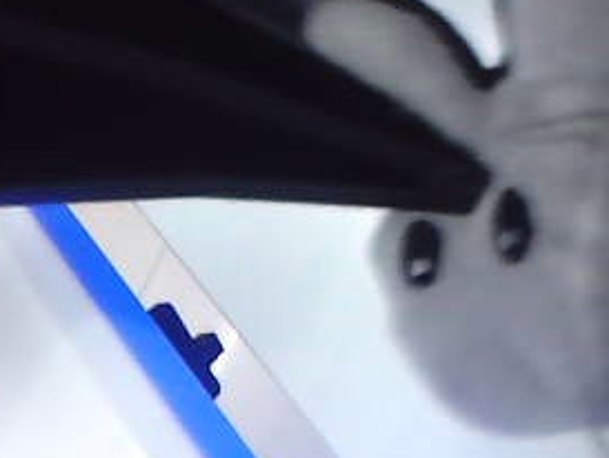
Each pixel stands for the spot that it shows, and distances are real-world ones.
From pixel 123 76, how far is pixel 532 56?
0.156 ft

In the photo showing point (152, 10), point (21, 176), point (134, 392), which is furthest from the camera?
point (134, 392)

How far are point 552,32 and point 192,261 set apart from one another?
0.903 feet

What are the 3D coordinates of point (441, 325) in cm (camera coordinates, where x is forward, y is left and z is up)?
(13.2, -1.8, -1.3)

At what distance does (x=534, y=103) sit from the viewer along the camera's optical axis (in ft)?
0.36

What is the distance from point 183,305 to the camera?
1.237 ft

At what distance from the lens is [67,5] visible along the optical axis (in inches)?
4.41

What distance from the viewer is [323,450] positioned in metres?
0.32

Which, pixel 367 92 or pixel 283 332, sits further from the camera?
pixel 283 332

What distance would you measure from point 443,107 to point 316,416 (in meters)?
0.21

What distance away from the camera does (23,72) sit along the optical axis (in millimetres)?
137

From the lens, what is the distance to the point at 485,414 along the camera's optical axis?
0.13 metres

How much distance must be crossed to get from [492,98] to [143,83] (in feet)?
0.14

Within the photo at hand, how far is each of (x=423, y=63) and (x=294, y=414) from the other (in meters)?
0.23

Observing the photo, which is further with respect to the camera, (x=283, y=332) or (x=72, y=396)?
(x=72, y=396)

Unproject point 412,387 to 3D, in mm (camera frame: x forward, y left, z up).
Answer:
(283, -30, -45)

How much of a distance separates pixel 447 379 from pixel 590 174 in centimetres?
4.0

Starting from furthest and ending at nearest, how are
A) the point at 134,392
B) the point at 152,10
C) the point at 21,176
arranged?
the point at 134,392, the point at 21,176, the point at 152,10

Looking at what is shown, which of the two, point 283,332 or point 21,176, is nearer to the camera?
point 21,176

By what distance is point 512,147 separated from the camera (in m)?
0.12

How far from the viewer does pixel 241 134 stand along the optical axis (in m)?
0.13

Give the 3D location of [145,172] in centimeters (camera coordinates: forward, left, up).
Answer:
(13.3, 2.0, 0.7)

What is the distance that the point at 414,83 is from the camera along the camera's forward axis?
0.12m
